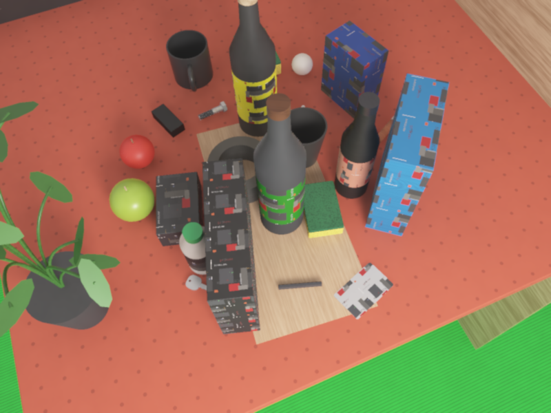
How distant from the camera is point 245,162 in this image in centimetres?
91.8

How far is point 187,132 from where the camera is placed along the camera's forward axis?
95.5 centimetres

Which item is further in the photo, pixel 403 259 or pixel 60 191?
pixel 403 259

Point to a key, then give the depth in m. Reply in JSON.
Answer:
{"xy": [195, 283], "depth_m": 0.805}

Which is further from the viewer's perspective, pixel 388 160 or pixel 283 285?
pixel 283 285

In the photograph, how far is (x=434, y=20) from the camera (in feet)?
3.55

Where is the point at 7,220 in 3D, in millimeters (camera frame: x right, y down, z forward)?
(-304, 16, 557)

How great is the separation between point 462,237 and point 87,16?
935 mm

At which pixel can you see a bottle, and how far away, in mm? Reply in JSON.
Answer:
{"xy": [194, 246], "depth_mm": 737}

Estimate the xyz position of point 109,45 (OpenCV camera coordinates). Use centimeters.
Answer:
(-36.4, -35.3, 107.2)

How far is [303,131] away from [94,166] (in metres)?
0.40

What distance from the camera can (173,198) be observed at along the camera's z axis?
82.9cm

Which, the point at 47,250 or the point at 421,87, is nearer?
the point at 421,87

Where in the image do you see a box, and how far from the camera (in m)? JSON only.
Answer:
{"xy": [408, 153], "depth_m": 0.667}

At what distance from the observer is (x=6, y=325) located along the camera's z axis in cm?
46.9

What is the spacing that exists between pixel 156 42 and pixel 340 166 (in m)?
0.54

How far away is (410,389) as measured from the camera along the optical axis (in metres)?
1.60

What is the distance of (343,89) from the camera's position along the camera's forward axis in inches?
36.57

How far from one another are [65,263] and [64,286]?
0.118 feet

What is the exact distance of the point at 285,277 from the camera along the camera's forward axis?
808mm
